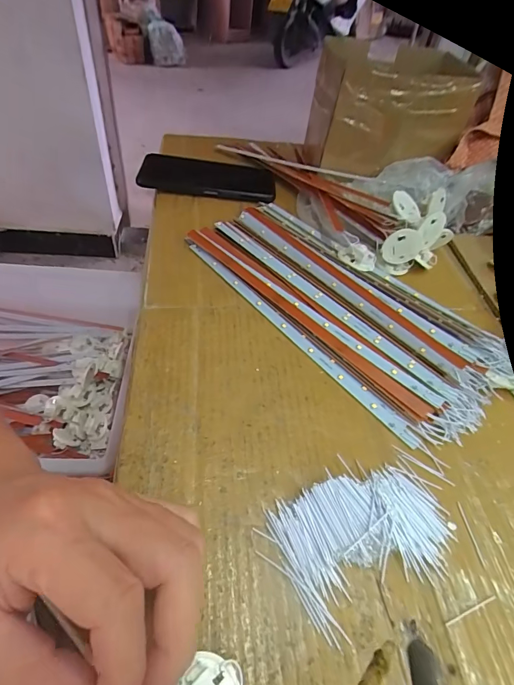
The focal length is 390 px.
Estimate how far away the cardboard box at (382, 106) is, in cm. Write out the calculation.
Opposite edges: (311, 103), (475, 103)
True size ~ 21.3 cm
Size in pixels = 475 - 311 = 164 px
Distance = focal length * true size / size in pixels = 390 * 21.3 / 164 = 50.7 cm
